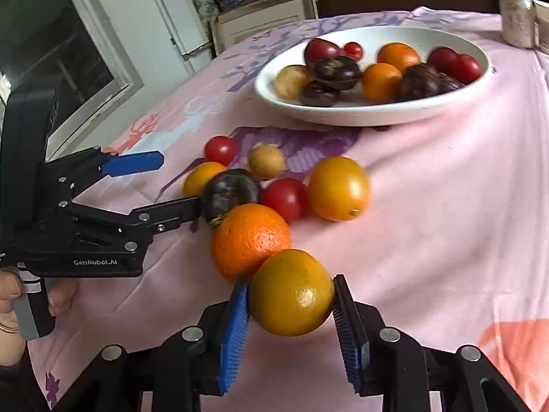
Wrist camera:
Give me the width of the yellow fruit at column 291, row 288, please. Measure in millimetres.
33 mm
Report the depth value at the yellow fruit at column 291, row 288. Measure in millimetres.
Depth: 101 mm.
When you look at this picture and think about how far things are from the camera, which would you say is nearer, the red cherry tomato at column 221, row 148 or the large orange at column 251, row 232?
Closer: the large orange
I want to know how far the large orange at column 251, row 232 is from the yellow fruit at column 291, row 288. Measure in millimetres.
Looks like 38 mm.
